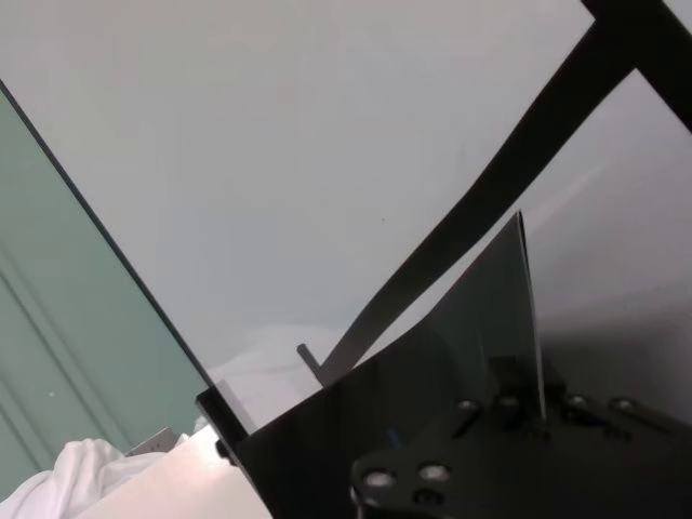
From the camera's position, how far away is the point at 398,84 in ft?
0.86

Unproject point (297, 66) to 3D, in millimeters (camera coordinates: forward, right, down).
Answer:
(303, -27, -93)

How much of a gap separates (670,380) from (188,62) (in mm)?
294

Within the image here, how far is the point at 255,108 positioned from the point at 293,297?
137mm

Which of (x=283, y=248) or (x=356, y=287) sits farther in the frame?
(x=283, y=248)

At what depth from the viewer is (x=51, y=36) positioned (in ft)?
1.68

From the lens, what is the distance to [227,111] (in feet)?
1.22

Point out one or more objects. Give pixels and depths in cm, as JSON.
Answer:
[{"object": "white cloth", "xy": [77, 476], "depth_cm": 126.4}]

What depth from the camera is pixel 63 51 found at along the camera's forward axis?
20.12 inches

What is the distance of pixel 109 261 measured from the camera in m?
1.87

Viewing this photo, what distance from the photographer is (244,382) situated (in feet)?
2.00

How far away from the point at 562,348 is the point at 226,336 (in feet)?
1.21

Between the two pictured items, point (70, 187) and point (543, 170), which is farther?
point (70, 187)

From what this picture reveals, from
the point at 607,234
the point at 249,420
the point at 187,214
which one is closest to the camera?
the point at 607,234

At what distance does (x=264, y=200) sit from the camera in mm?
395

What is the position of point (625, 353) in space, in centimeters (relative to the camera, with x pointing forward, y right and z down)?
(24.9, 10.2, 3.2)

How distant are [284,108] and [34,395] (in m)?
1.61

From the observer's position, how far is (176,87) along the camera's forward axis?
40.2cm
